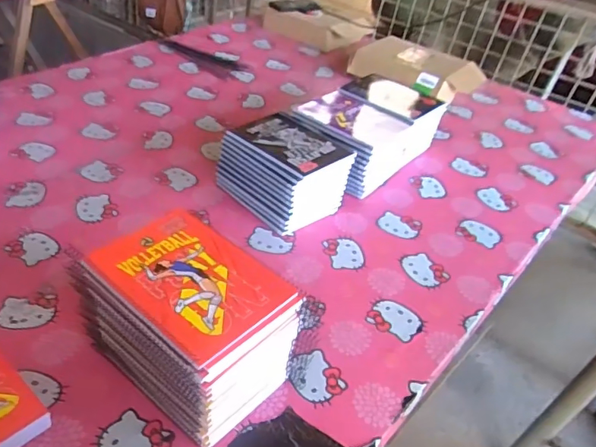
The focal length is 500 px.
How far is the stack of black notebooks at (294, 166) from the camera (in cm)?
96.8
